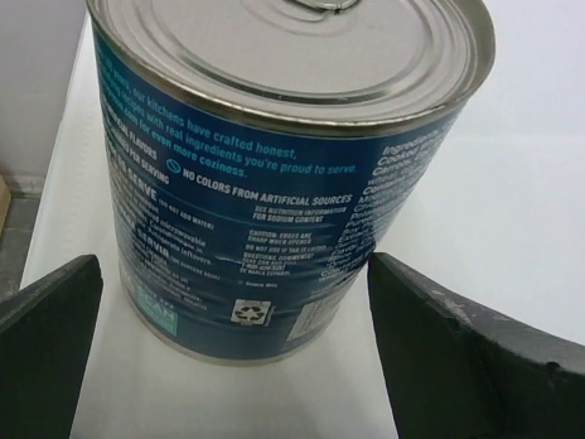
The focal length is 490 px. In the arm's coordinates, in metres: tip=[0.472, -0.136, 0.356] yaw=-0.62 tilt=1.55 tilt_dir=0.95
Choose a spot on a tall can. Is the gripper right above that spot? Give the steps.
Tall can: at (291, 56)
Spot straight below the gripper: (231, 264)
Gap right in the image ≈ 0.006 m
Gap up in the image ≈ -0.001 m
Image right, in the arm's axes = (cos(yaw), sin(yaw)) = (cos(-0.62), sin(-0.62)) = (0.814, -0.581)
Image up, in the arm's axes = (-sin(yaw), cos(yaw)) = (0.581, 0.814)
Move = gap right · image right + gap up · image up = 0.006 · (0.814, -0.581) + (-0.001) · (0.581, 0.814) = (0.004, -0.004) m
Target = tip + move = (0.472, -0.136) + (0.004, -0.004) = (0.476, -0.140) m
Length of the move = √(0.004² + (-0.004)²) = 0.006 m
Lined up (within 0.02 m)? 0.006 < 0.02, so yes
